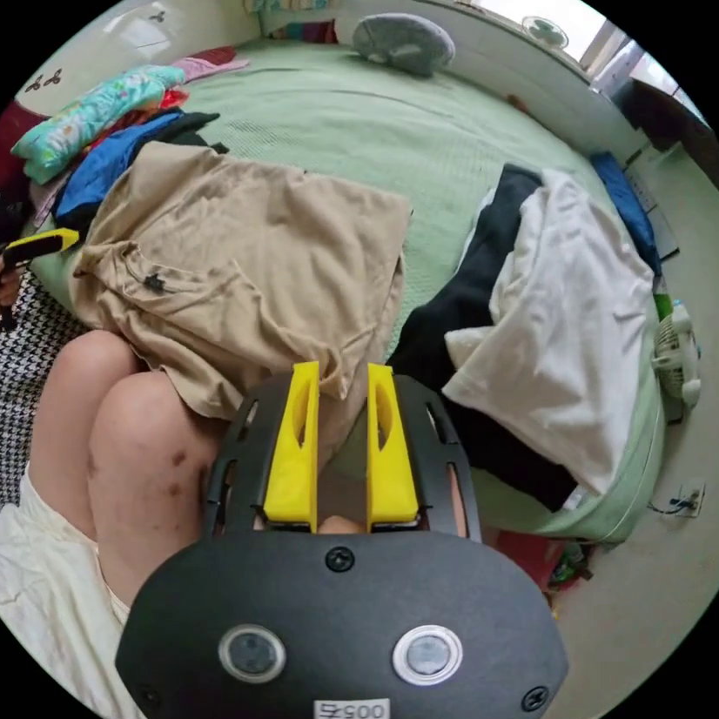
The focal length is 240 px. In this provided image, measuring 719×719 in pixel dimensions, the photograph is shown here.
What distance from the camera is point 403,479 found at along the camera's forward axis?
0.07 m

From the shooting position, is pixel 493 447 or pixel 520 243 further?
pixel 493 447

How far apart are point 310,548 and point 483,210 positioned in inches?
14.20

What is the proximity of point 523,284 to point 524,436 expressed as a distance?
12.6 cm

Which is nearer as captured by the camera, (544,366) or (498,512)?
(544,366)

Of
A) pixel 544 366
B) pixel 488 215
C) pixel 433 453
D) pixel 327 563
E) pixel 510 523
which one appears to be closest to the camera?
pixel 327 563

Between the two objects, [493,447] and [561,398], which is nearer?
[561,398]

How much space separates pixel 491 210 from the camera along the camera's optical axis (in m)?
0.24

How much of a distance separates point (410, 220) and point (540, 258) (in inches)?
7.42

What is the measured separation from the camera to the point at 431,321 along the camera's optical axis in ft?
0.62

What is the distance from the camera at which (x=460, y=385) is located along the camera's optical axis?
16.0 cm

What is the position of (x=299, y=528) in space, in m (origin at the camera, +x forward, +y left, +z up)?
(0.056, 0.017, -0.047)

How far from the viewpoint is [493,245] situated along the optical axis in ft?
0.70

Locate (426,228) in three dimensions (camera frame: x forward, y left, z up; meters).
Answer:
(0.284, -0.088, 0.169)

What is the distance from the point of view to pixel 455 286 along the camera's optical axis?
0.20 metres

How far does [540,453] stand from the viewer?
0.18 m

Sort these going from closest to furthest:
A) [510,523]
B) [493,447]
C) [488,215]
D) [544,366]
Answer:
[544,366], [493,447], [488,215], [510,523]

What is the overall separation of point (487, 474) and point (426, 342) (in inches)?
7.17

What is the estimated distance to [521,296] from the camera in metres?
0.14

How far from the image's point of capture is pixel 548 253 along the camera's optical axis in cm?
14.4

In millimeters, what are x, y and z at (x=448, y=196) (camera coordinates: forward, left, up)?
(307, -135, 245)

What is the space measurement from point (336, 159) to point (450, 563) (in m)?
0.44

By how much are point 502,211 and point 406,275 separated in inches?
5.52
